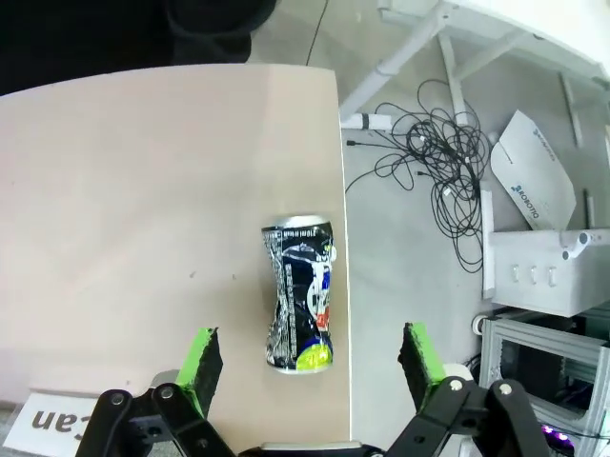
(1) Between the spot at <105, 77> and the dark can @ <300, 294>, what's the distance, in m?
Solution: About 0.26 m apart.
(2) The dark can @ <300, 294> — depth, in m?
Solution: Its depth is about 0.24 m.
(3) Depth order question: does the spot at <418, 286> come after the spot at <105, 77> going away from the camera?
Solution: Yes.
(4) Judging from the image, how far is the spot at <446, 249> from the spot at <434, 219>, in m?
Solution: Straight line: 0.13 m.
(5) Measure the spot at <488, 170> to the spot at <481, 38>, straight line. Use m.
Solution: Approximately 0.72 m.
